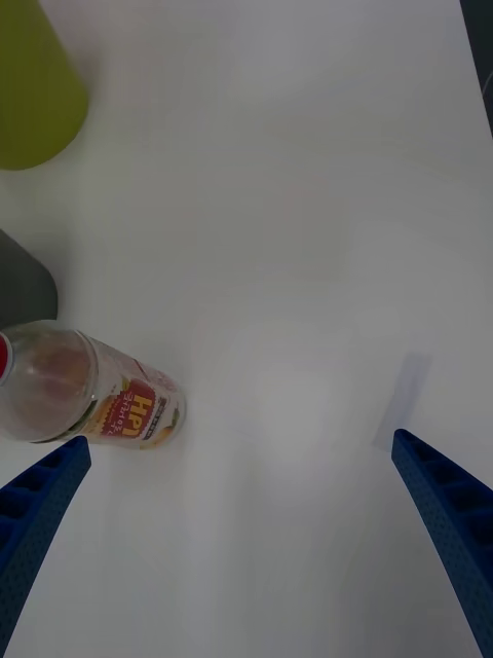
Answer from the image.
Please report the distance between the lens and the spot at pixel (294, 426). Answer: 0.33 metres.
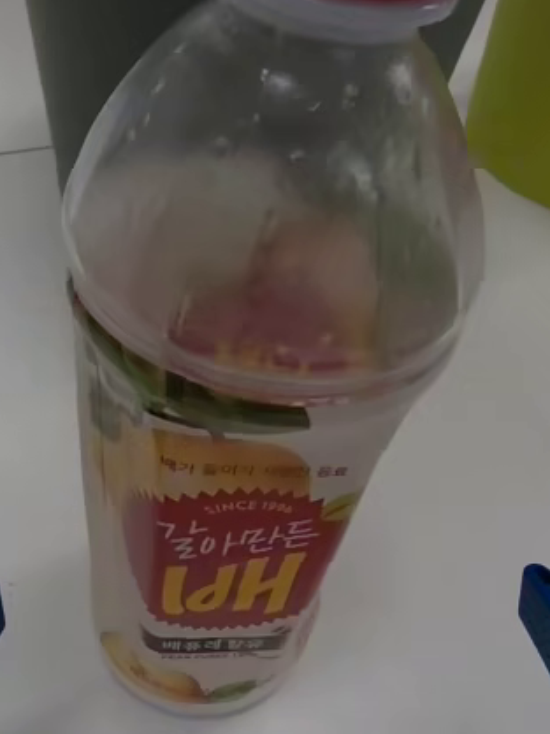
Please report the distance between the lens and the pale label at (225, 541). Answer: 0.13 metres.
